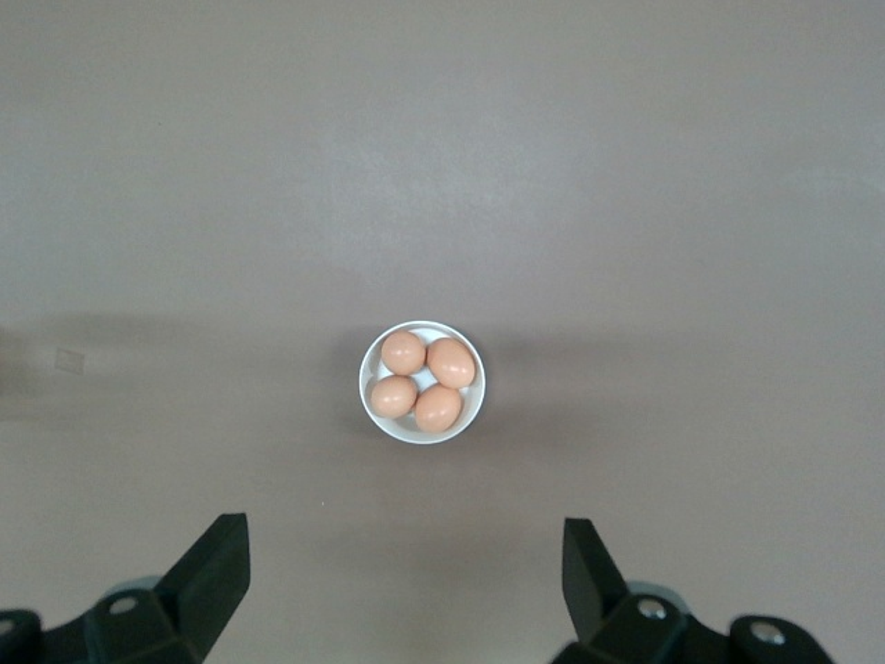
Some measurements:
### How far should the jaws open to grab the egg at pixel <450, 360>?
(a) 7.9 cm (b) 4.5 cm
(b) 4.5 cm

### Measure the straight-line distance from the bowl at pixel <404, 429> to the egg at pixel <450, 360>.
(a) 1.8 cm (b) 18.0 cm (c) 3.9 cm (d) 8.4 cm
(d) 8.4 cm

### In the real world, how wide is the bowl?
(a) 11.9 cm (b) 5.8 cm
(a) 11.9 cm

